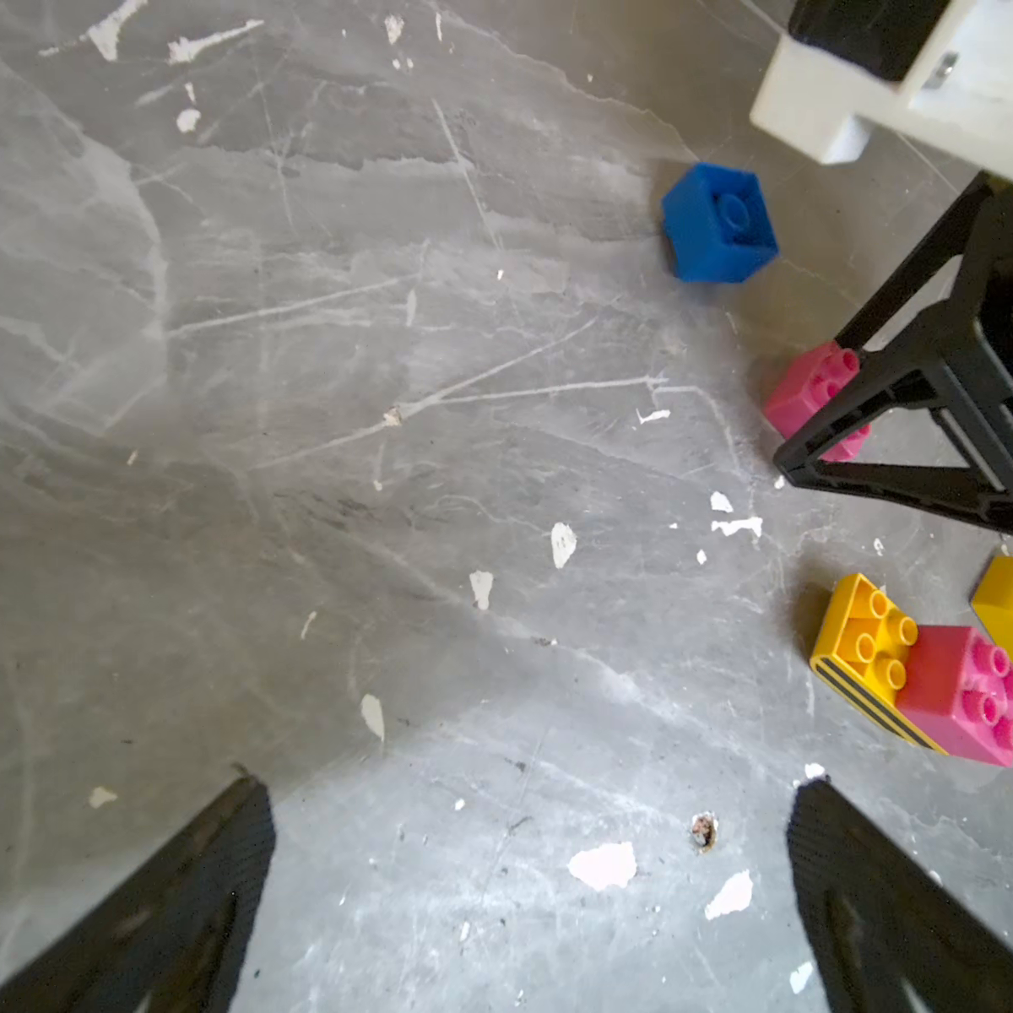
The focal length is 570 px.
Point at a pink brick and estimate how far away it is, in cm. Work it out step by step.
Pixel: (965, 694)
Endpoints: (954, 755), (982, 634)
Size in pixels = sqrt((982 - 954)^2 + (755 - 634)^2) = 124 px
Physical size: about 3.9 cm
Distance = focal length * physical size / size in pixels = 570 * 3.9 / 124 = 17.9 cm
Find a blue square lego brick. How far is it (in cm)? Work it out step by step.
Pixel: (717, 223)
Endpoints: (668, 235), (765, 210)
Size in pixels = sqrt((765 - 668)^2 + (235 - 210)^2) = 100 px
Physical size: about 3.6 cm
Distance = focal length * physical size / size in pixels = 570 * 3.6 / 100 = 20.5 cm
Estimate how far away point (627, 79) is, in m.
0.22
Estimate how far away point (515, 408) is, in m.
0.18
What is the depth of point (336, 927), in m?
0.14
